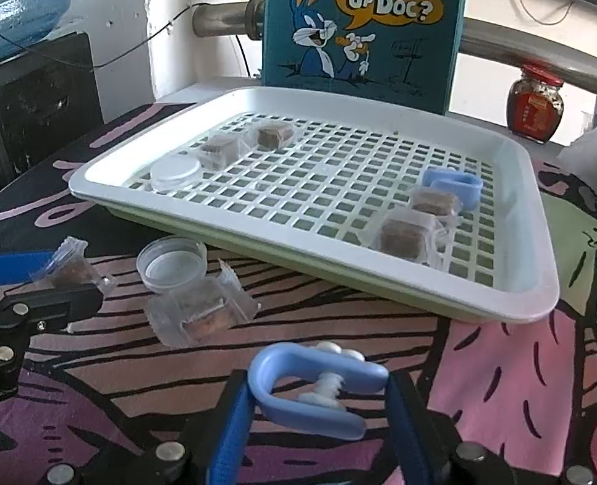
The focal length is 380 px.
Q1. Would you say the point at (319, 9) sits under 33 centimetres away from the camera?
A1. No.

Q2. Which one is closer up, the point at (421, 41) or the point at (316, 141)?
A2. The point at (316, 141).

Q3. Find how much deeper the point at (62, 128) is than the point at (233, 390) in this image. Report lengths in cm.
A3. 35.8 centimetres.

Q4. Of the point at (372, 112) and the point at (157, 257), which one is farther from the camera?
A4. The point at (372, 112).

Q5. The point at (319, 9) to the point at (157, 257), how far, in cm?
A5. 39.6 centimetres.

